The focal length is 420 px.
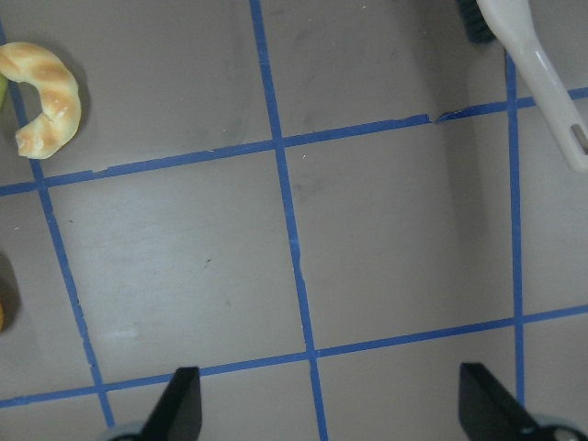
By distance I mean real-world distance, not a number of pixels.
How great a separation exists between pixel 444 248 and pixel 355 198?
11.3 centimetres

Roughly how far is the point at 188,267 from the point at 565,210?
1.343 ft

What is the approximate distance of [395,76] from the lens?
1.371 feet

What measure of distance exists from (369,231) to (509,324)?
0.20m

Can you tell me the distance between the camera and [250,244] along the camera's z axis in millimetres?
453

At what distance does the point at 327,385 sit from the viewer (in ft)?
1.62

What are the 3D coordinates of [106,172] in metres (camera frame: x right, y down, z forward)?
(-0.196, -0.046, 0.431)

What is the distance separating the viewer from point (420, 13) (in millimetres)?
405

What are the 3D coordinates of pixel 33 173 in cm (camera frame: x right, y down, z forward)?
(-27.0, -4.5, 42.9)

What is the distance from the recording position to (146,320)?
46.9 centimetres

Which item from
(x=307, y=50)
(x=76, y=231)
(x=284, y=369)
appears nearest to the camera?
(x=307, y=50)

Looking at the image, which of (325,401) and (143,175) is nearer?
(143,175)

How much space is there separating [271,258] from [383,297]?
13.2 cm

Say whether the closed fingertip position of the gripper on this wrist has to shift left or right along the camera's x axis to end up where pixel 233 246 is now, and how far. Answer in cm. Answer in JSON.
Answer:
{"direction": "left", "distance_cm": 8.1}

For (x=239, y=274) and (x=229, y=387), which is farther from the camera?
(x=229, y=387)

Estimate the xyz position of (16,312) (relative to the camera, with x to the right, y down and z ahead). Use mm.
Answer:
(-310, 104, 462)

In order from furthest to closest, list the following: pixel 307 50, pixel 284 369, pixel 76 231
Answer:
pixel 284 369, pixel 76 231, pixel 307 50

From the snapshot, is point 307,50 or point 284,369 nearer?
point 307,50

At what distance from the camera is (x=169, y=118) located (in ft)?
1.38

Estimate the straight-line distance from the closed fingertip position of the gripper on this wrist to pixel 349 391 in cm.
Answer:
37.1

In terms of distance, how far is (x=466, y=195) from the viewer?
448 millimetres

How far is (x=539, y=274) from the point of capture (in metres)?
0.47

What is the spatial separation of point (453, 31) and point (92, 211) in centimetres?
40.4

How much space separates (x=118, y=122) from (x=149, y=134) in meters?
0.03

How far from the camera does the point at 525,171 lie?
44.4cm

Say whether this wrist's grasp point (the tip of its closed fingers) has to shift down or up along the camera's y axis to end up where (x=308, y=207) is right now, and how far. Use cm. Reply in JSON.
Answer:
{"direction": "up", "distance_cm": 7.1}

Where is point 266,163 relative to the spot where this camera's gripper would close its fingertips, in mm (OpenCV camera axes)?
(-44, -116, 274)
